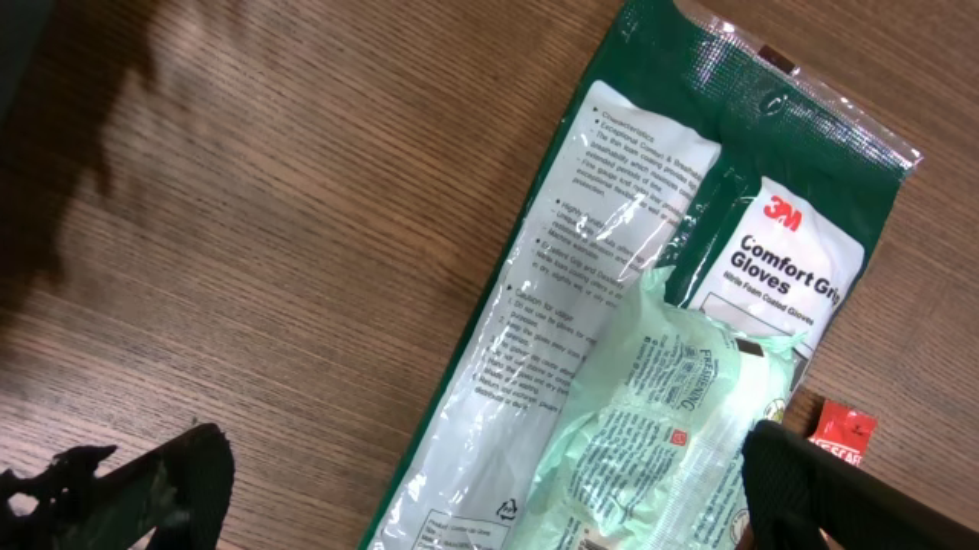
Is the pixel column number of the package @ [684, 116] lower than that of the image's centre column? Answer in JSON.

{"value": "no"}

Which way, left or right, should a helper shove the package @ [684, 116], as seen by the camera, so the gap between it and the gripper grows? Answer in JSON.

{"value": "right"}

